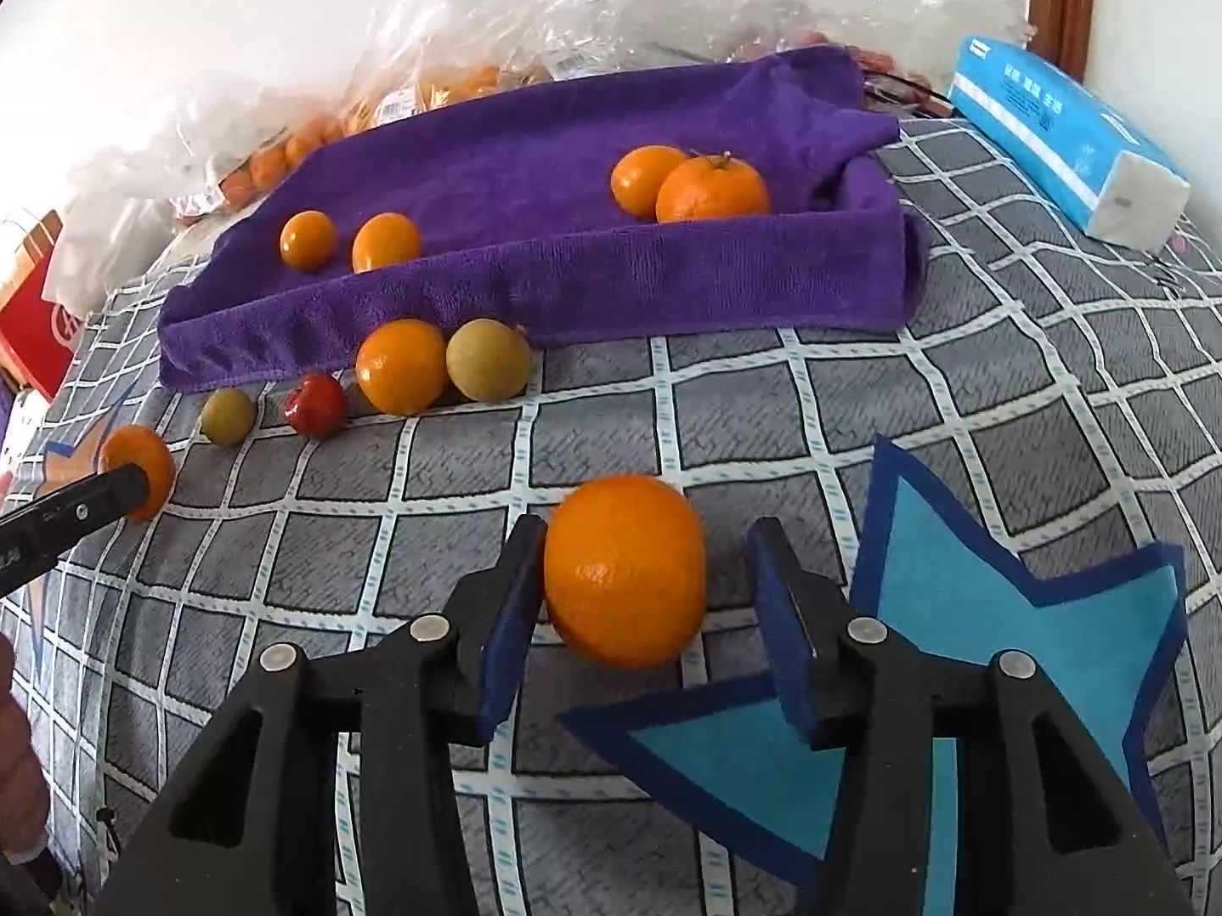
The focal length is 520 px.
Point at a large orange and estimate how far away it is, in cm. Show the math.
Location: (626, 540)
Opposite edges: (545, 571), (704, 571)
Apparent size = 704 − 545 = 159 px
True size ≈ 3.1 cm
Depth = focal length × true size / apparent size = 520 × 3.1 / 159 = 10.1 cm
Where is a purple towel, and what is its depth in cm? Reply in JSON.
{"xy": [503, 180], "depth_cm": 26.7}
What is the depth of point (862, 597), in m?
0.11
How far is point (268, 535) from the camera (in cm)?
13.4
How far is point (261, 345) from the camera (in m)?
0.17
